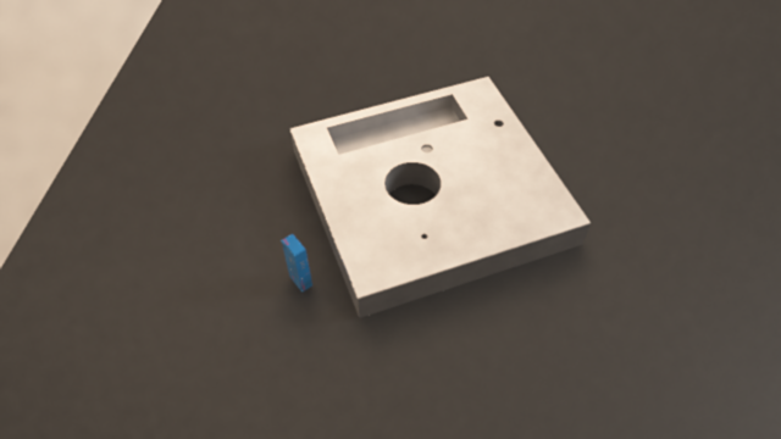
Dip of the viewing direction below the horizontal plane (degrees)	53°
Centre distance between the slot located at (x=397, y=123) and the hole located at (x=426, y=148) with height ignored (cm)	4 cm
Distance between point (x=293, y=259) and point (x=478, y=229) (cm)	16 cm
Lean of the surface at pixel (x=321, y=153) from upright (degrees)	90°
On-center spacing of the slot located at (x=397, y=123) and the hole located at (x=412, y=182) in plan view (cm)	8 cm
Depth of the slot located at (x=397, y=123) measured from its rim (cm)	2 cm
